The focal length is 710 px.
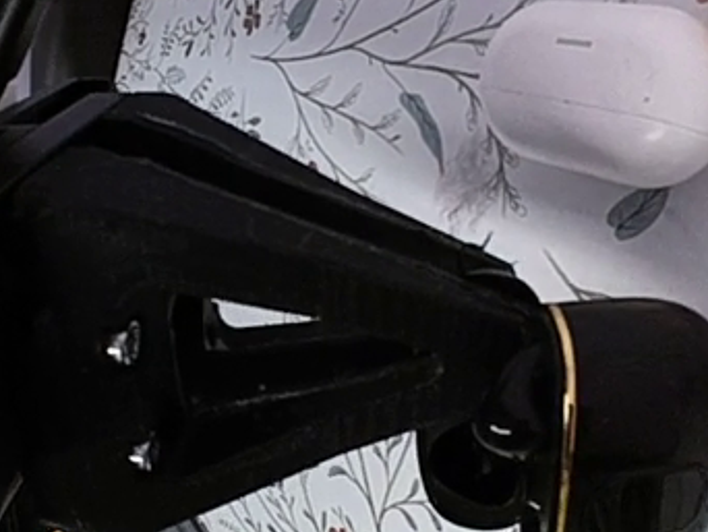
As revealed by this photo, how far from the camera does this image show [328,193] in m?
0.116

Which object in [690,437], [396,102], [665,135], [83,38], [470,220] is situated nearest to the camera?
[690,437]

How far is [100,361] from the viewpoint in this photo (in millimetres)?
98

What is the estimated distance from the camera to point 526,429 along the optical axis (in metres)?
0.092

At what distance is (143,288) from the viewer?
0.096 metres

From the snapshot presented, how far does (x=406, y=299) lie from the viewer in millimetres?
104

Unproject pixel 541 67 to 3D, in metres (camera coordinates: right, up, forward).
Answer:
(0.042, 0.044, 0.149)

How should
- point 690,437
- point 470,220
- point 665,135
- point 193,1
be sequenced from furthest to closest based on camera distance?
point 193,1 → point 470,220 → point 665,135 → point 690,437

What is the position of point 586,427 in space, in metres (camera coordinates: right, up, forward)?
(0.030, -0.021, 0.088)

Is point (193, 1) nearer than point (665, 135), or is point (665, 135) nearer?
point (665, 135)

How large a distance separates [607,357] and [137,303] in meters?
0.065

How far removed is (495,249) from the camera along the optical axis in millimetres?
191

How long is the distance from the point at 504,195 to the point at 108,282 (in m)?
0.124

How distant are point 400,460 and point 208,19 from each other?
0.267m

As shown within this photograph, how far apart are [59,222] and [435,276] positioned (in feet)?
0.181

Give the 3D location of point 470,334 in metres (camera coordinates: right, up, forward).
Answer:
(0.018, -0.011, 0.107)

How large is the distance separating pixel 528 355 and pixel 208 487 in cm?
5.7

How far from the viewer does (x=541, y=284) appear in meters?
0.178

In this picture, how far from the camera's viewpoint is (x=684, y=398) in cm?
8.8

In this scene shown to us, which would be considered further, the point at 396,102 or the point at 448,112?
the point at 396,102

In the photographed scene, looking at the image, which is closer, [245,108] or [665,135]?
[665,135]

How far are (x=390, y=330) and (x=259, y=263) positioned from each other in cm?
2.2

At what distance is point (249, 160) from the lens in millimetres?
115
